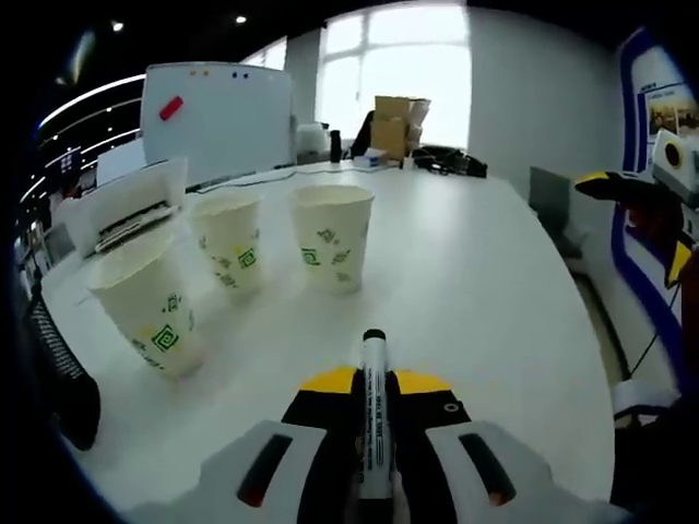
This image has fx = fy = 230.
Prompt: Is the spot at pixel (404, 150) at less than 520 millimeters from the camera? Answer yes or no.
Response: No

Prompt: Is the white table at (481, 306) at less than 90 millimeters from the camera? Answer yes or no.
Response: No

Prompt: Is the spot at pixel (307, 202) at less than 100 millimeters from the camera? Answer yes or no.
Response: No

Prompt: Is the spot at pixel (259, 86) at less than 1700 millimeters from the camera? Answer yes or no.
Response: Yes

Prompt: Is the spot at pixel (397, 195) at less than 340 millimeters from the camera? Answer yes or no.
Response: No

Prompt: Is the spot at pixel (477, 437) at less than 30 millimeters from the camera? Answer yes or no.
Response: No

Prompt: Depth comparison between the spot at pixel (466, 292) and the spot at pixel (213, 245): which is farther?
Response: The spot at pixel (466, 292)

